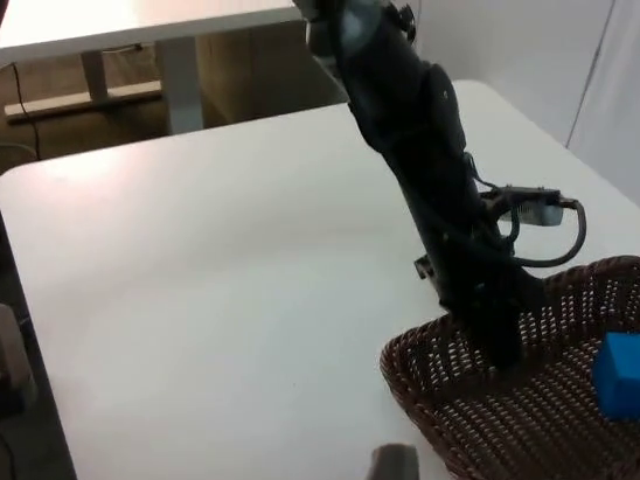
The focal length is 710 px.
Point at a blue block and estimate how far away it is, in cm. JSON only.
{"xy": [637, 374], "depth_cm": 58.4}
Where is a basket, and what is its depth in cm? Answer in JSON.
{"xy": [549, 433], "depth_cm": 61.2}
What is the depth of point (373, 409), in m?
0.631
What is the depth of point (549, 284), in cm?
65.4
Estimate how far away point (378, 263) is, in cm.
77.0
